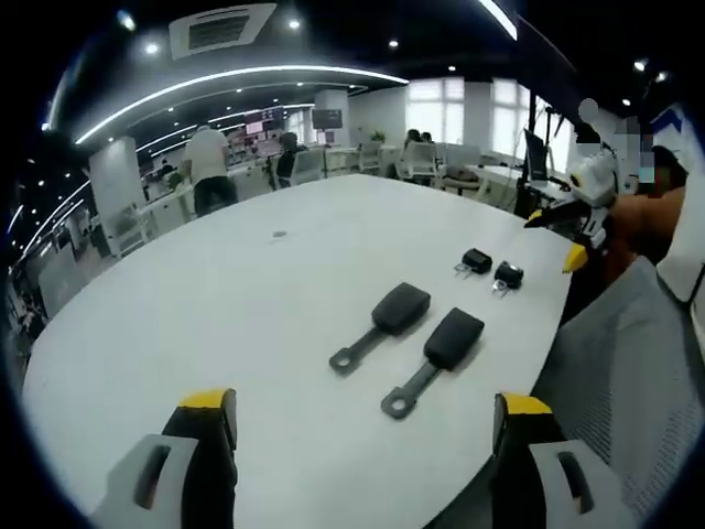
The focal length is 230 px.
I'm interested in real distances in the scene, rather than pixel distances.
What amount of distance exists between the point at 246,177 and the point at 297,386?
260.1cm

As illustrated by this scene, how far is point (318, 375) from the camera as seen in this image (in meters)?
0.242

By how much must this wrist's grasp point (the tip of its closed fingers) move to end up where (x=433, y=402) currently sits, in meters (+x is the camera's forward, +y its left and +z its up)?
(0.094, -0.069, -0.066)

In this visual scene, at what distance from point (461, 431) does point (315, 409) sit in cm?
14.7

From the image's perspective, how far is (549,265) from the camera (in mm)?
419

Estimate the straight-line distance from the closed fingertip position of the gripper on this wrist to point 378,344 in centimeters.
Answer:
16.3

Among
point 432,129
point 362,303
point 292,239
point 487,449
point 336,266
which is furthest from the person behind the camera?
point 432,129

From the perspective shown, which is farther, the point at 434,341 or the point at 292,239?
the point at 292,239

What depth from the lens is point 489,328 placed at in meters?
0.287

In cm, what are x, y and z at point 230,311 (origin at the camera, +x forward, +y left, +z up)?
(32.2, 20.6, -4.6)

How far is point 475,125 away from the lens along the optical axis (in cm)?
331.3

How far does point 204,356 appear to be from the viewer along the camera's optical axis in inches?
9.79

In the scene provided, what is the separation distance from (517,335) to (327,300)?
0.928ft

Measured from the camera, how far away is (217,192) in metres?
1.730

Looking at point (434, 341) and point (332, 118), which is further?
point (332, 118)

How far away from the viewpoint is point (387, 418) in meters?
0.200

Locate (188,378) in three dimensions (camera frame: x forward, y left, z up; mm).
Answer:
(217, 220, -123)

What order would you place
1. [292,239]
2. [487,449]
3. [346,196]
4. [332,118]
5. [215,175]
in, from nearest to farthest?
1. [487,449]
2. [292,239]
3. [346,196]
4. [215,175]
5. [332,118]

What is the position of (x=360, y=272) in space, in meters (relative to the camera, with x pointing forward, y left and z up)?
(0.400, 0.003, 0.015)

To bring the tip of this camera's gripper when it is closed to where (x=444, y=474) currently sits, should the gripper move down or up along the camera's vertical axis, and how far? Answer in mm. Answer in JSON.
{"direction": "down", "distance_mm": 113}

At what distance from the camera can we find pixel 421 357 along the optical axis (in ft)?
0.845

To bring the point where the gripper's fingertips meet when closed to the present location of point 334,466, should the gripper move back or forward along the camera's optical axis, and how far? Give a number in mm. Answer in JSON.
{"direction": "forward", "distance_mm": 44}

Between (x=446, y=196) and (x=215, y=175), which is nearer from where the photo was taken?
(x=446, y=196)

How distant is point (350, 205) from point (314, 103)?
5948 millimetres

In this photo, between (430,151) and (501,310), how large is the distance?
269.7 cm

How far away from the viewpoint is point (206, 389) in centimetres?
21.0

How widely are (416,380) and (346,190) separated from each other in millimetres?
824
